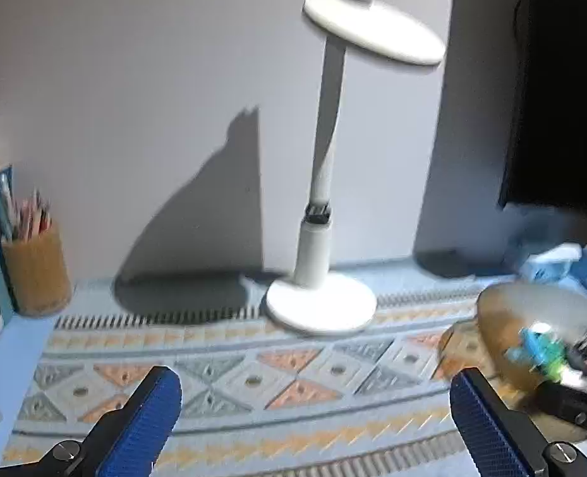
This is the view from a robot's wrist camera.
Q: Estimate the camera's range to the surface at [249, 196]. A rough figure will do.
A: 58 centimeters
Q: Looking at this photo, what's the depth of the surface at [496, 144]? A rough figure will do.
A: 64 centimeters
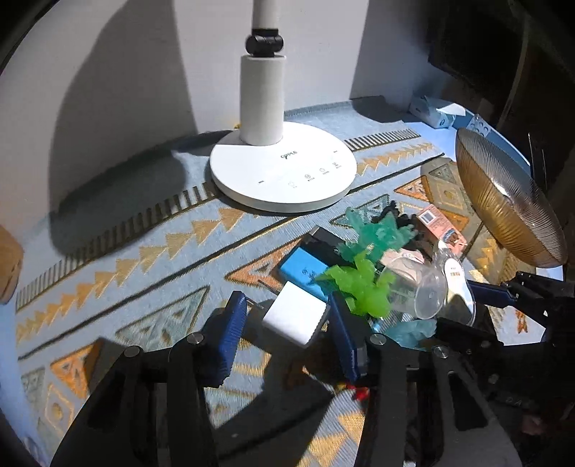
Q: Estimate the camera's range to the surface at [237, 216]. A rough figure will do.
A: 19 centimeters
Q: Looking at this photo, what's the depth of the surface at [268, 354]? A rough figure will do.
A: 13 centimeters
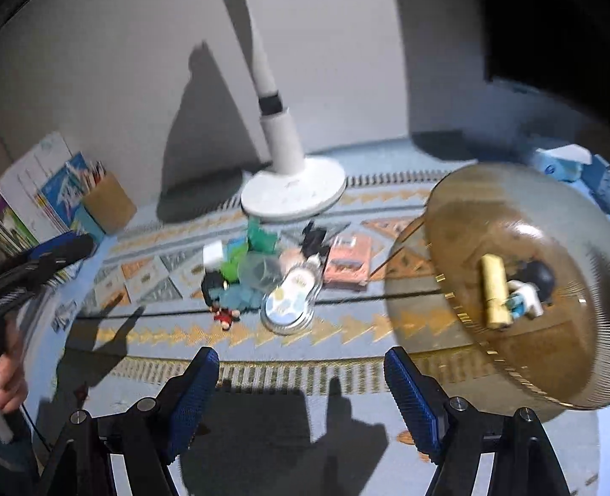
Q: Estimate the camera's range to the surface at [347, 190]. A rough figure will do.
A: 36 centimeters
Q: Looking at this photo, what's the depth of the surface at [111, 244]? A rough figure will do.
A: 45 centimeters
